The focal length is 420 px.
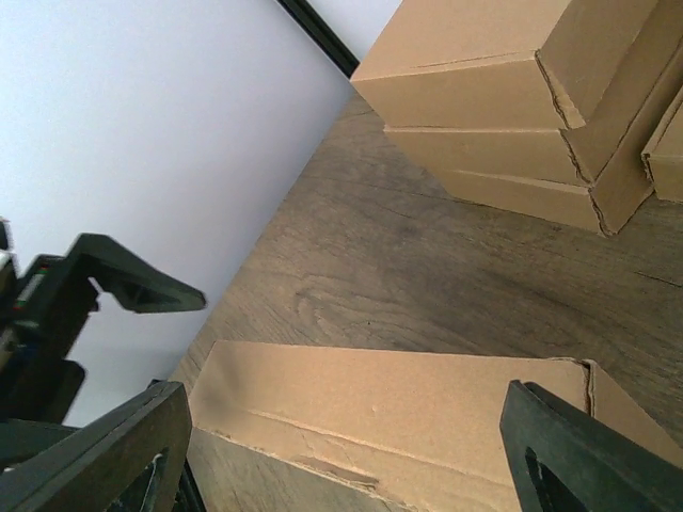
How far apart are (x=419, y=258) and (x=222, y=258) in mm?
465

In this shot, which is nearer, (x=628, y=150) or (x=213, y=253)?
(x=628, y=150)

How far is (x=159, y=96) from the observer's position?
68.4 centimetres

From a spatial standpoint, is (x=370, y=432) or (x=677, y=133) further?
(x=677, y=133)

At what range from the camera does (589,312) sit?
320 millimetres

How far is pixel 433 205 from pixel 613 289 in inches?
8.72

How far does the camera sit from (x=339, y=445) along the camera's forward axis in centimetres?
18.8

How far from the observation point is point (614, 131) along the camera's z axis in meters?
0.292

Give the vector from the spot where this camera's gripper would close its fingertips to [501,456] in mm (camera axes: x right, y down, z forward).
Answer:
(53, 34, 45)

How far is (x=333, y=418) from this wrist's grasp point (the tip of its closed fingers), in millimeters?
113

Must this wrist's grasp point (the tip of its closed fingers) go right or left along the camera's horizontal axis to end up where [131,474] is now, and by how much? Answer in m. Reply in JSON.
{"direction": "left", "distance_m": 0.039}

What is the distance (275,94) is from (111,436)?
80.0cm

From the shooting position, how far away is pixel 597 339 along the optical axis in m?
0.307

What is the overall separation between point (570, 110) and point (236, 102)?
0.631 metres

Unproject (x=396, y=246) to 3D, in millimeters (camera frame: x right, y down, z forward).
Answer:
(69, -11, 507)

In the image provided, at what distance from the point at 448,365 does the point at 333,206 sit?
0.492 m

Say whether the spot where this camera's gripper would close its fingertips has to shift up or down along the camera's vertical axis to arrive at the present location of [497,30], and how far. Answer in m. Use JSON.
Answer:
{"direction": "up", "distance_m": 0.175}

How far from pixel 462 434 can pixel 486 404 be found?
0.55 inches

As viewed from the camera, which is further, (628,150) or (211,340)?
(211,340)

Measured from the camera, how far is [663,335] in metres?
0.281

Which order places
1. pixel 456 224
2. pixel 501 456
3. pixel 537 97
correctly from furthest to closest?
pixel 456 224, pixel 537 97, pixel 501 456

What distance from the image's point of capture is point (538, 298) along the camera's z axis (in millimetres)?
353

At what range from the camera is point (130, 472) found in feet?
0.240

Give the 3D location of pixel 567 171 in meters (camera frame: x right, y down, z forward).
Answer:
(0.165, -0.061, 0.299)

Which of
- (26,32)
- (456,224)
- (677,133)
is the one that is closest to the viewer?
(677,133)

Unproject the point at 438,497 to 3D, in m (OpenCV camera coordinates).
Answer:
(0.035, 0.086, 0.147)

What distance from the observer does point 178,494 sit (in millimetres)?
541
